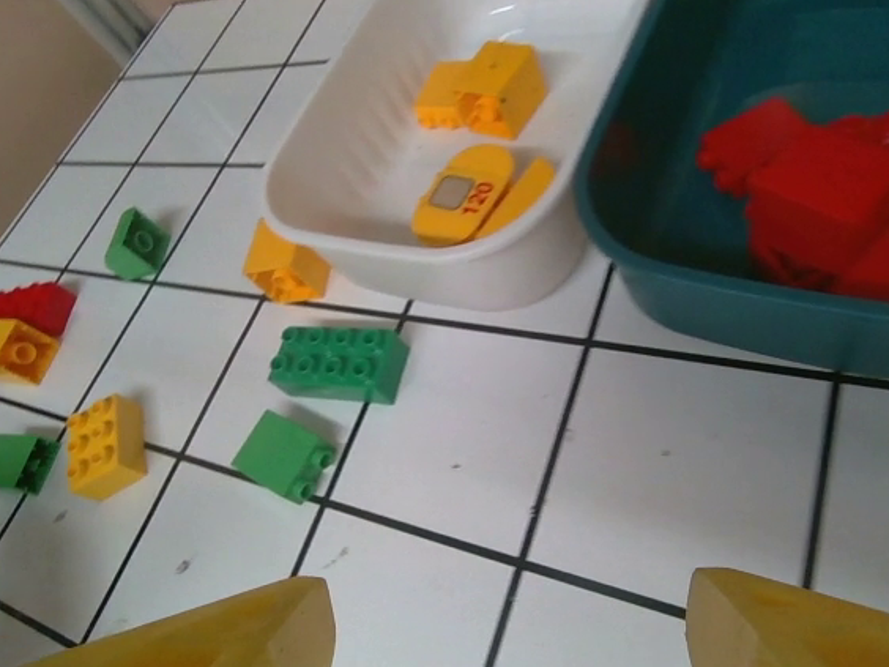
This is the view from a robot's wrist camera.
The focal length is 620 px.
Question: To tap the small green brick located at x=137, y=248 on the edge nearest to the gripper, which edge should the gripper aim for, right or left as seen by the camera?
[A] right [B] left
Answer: [A]

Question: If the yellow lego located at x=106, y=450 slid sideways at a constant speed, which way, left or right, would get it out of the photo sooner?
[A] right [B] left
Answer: [B]

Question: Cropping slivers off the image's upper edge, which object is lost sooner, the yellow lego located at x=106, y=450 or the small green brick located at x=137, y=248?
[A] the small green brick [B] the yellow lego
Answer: [A]

